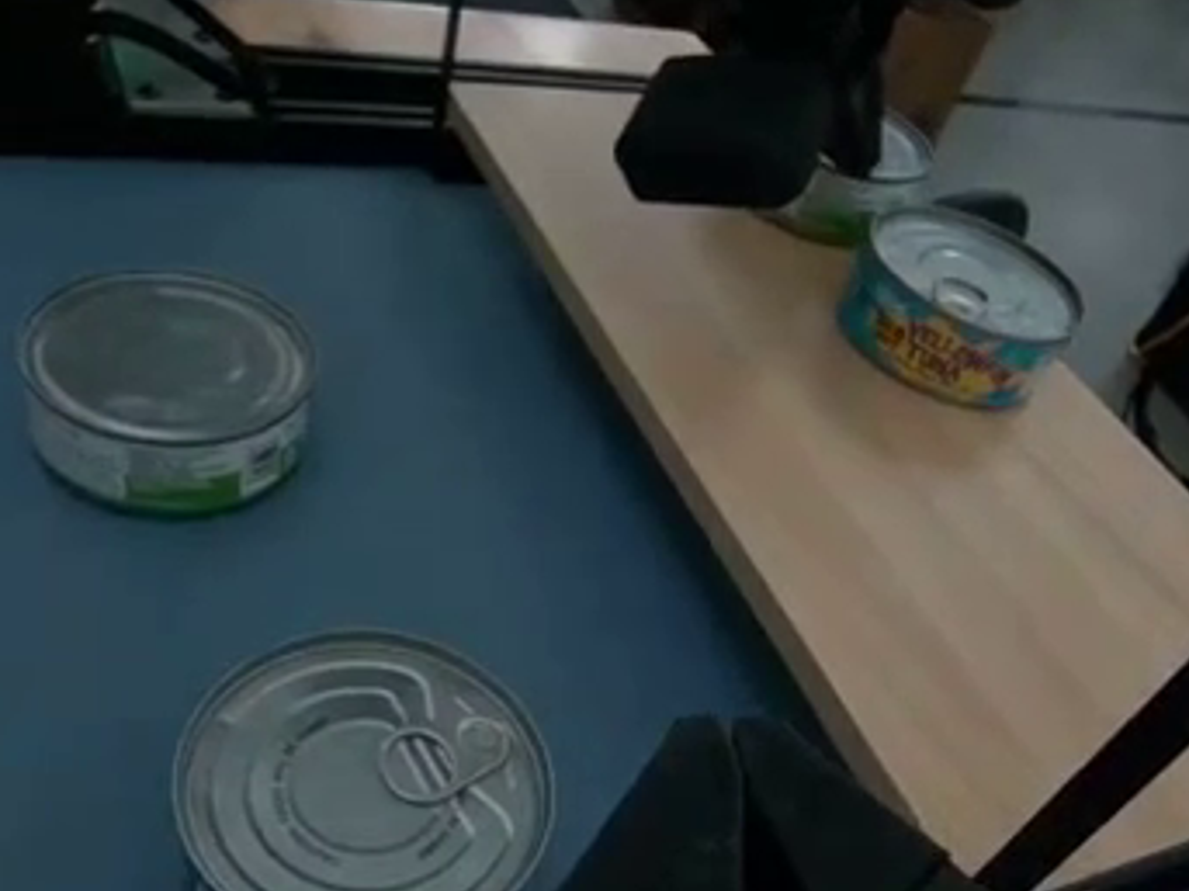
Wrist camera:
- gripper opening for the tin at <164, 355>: 7.7 centimetres
